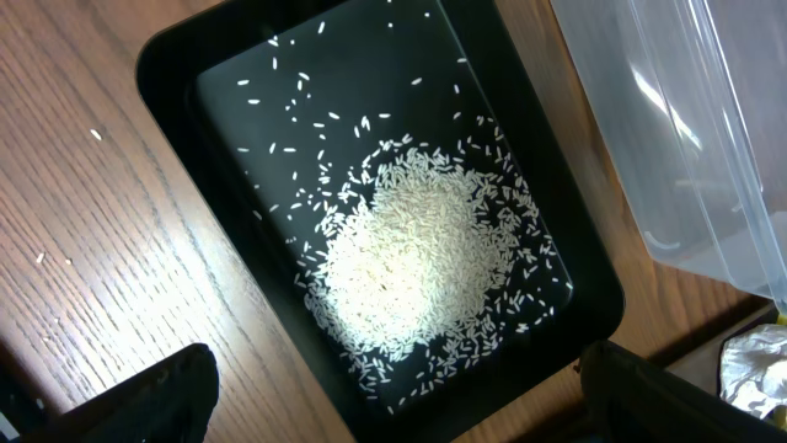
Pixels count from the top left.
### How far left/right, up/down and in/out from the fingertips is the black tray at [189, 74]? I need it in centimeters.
11.5 centimetres left, 4.9 centimetres up, 16.3 centimetres forward

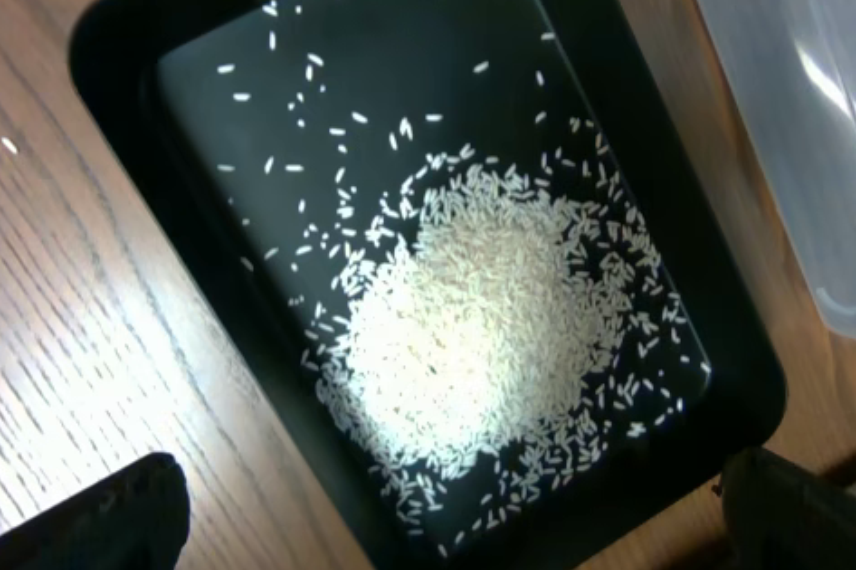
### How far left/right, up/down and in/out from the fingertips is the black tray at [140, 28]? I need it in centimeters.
11.1 centimetres left, 6.0 centimetres up, 15.5 centimetres forward

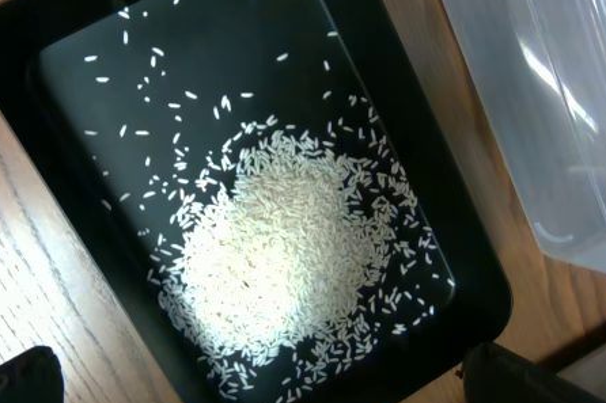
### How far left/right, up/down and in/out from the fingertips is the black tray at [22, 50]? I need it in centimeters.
11.8 centimetres left, 4.9 centimetres up, 16.0 centimetres forward

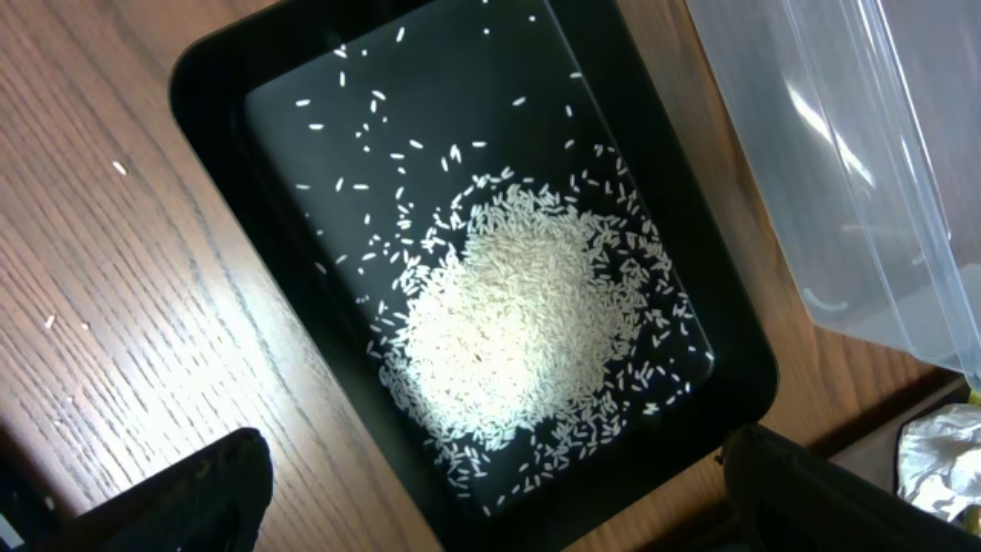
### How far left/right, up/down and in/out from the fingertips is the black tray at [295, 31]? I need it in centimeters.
8.4 centimetres left, 7.3 centimetres up, 16.3 centimetres forward

